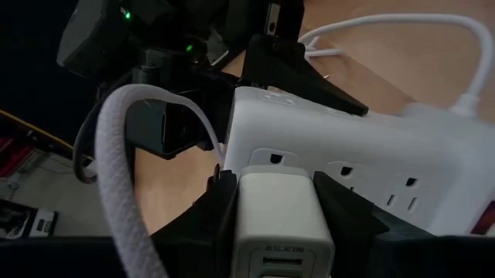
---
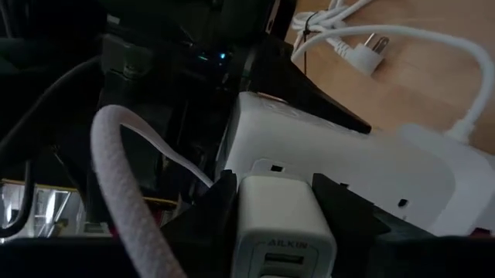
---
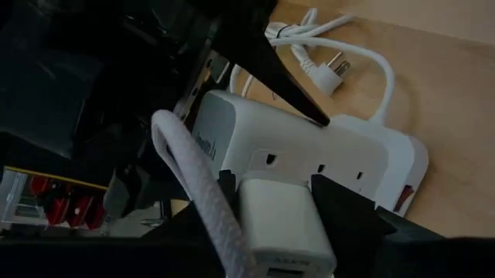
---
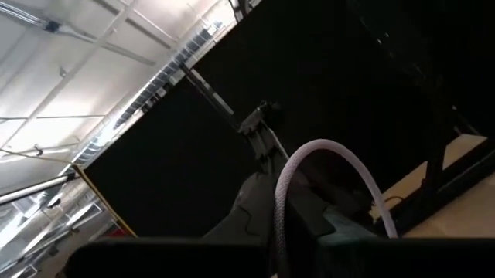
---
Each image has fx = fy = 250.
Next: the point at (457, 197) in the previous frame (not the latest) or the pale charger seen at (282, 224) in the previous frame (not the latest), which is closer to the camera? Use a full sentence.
Looking at the point at (457, 197) in the previous frame (not the latest) and the pale charger seen at (282, 224) in the previous frame (not the latest), the camera sits closer to the pale charger seen at (282, 224) in the previous frame (not the latest).
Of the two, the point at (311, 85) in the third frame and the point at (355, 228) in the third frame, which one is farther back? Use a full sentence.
Between the point at (311, 85) in the third frame and the point at (355, 228) in the third frame, the more distant from the lens is the point at (311, 85) in the third frame.
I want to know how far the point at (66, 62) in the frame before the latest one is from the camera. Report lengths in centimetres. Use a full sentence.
The point at (66, 62) in the frame before the latest one has a depth from the camera of 9.0 centimetres.
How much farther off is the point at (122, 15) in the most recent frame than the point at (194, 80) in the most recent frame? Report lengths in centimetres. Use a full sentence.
The point at (122, 15) in the most recent frame is more remote from the camera than the point at (194, 80) in the most recent frame by 119.2 centimetres.
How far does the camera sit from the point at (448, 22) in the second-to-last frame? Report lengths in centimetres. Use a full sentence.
From the lens, the point at (448, 22) in the second-to-last frame is about 19.9 centimetres away.
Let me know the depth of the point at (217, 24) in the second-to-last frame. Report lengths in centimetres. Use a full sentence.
The camera is separated from the point at (217, 24) in the second-to-last frame by 11.7 centimetres.
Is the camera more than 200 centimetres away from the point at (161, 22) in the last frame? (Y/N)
Y
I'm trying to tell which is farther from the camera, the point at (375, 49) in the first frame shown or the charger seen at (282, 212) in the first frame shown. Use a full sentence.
Between the charger seen at (282, 212) in the first frame shown and the point at (375, 49) in the first frame shown, the one that lies farther from the camera is the point at (375, 49) in the first frame shown.
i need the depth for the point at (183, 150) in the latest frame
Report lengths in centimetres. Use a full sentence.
The distance from the camera to the point at (183, 150) in the latest frame is 134.0 centimetres.
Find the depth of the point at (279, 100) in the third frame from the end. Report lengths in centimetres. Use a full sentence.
The distance from the camera to the point at (279, 100) in the third frame from the end comes out to 13.2 centimetres.
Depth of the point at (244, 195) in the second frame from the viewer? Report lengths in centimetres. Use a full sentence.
The depth of the point at (244, 195) in the second frame is 8.3 centimetres.
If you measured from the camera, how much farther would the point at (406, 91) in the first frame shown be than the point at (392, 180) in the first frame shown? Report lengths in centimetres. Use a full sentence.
Behind the point at (392, 180) in the first frame shown, at a greater camera distance, sits the point at (406, 91) in the first frame shown, by 16.2 centimetres.
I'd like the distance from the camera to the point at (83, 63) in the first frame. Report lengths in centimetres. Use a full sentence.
Seen from the camera, the point at (83, 63) in the first frame lies at a depth of 17.5 centimetres.
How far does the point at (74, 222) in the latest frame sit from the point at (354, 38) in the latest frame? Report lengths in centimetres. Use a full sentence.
Taking depth into account, the point at (354, 38) in the latest frame and the point at (74, 222) in the latest frame are 501.7 centimetres apart.
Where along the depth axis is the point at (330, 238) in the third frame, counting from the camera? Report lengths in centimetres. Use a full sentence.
From where the picture was taken, the point at (330, 238) in the third frame is about 7.9 centimetres away.
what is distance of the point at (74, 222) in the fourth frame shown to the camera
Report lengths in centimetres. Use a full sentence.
In camera coordinates, the point at (74, 222) in the fourth frame shown has a depth of 425.9 centimetres.
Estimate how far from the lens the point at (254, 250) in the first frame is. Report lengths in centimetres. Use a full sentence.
As far as I can tell, the point at (254, 250) in the first frame is 6.8 centimetres from the camera.
